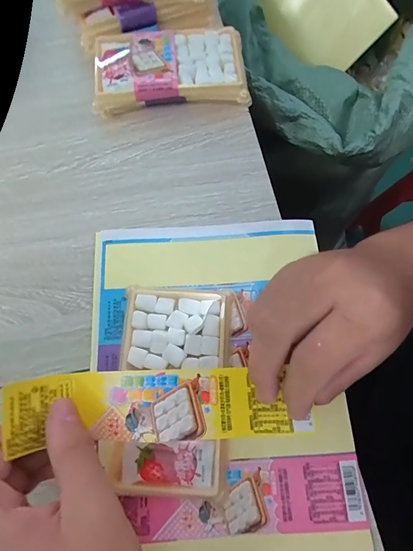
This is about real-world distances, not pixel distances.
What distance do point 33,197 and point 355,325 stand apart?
264 millimetres

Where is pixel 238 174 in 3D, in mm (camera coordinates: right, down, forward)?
(28, -87, 292)

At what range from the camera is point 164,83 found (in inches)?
11.40

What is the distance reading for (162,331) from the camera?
241 mm

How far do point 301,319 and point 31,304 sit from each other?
0.20 metres

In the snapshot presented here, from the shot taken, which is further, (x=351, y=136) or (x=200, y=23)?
(x=351, y=136)

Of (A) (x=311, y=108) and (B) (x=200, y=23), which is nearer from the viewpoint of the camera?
(B) (x=200, y=23)

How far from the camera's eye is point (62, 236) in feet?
0.90

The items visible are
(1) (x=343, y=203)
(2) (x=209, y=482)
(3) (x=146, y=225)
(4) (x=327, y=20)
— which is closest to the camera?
(2) (x=209, y=482)

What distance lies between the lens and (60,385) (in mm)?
187

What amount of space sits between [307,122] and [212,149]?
158mm

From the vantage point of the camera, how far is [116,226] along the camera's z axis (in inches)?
10.93

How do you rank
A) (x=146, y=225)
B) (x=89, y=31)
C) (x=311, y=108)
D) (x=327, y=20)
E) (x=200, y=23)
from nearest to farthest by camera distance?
(x=146, y=225) → (x=89, y=31) → (x=200, y=23) → (x=311, y=108) → (x=327, y=20)

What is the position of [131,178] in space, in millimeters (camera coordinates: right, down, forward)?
(-65, -84, 293)

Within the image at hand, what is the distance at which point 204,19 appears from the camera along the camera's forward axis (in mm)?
351

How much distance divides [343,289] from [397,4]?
1.979ft

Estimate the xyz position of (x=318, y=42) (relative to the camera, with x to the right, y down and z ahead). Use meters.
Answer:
(0.264, -0.550, 0.798)

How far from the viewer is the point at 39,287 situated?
0.855 ft

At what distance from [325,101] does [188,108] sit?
0.20 m

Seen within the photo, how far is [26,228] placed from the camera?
0.28 meters

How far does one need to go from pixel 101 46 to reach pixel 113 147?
0.10 m

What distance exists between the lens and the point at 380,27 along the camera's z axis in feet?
2.03
